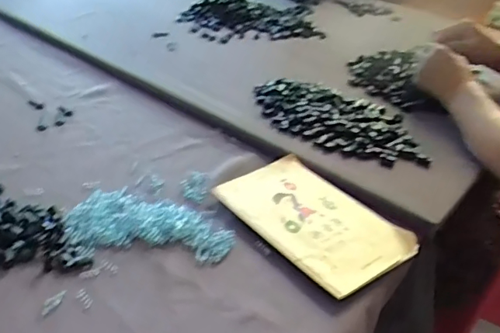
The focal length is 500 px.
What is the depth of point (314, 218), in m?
0.602
